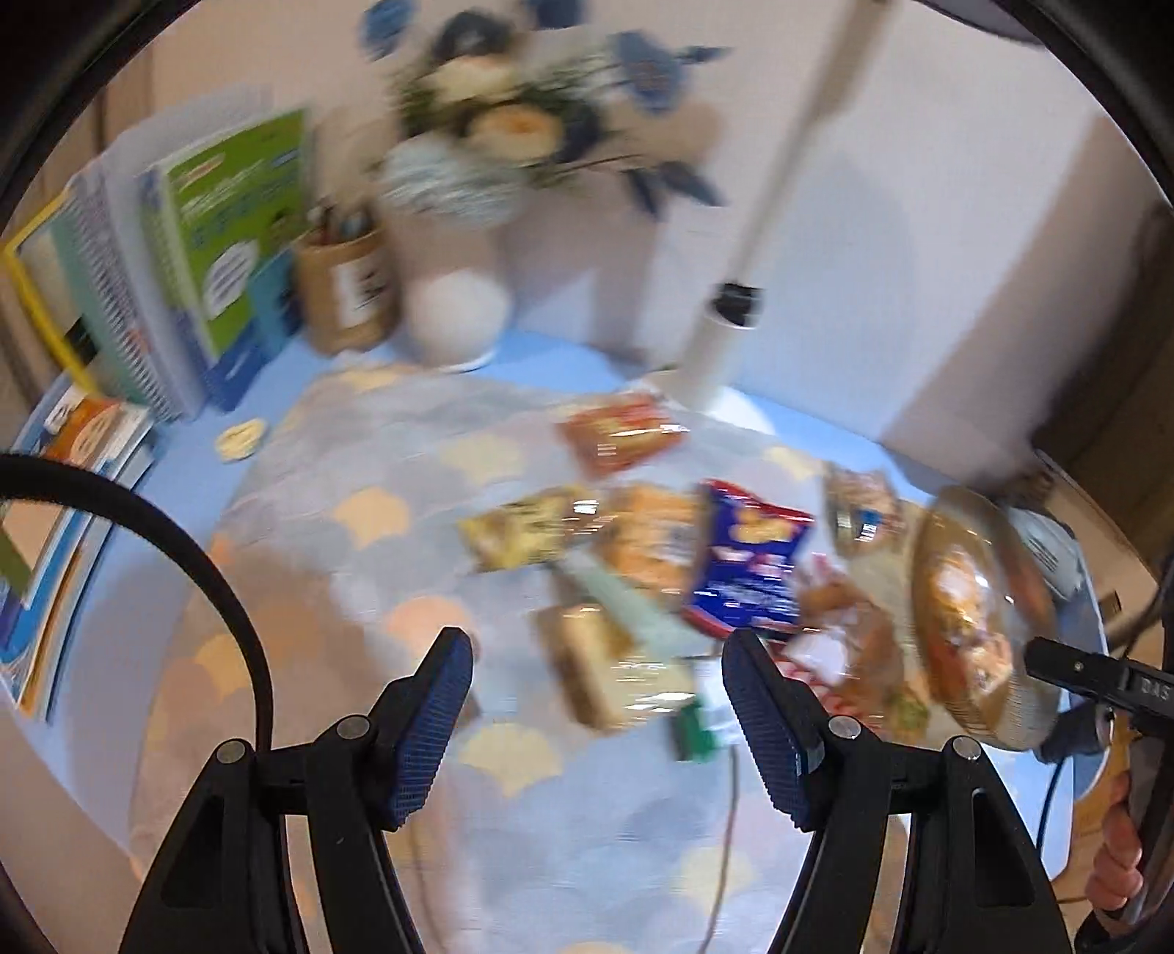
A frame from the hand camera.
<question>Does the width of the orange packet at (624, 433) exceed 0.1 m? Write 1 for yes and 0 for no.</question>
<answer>0</answer>
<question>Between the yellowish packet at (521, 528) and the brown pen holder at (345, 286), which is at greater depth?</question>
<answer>the brown pen holder</answer>
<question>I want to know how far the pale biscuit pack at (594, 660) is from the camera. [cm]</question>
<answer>23.6 cm from the camera.</answer>
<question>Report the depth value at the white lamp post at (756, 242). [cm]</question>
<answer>Its depth is about 26.8 cm.</answer>
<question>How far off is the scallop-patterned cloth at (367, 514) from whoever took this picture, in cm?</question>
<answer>Close to 29.0 cm.</answer>
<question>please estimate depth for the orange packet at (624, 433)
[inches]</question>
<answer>Estimated at 12.5 in.</answer>
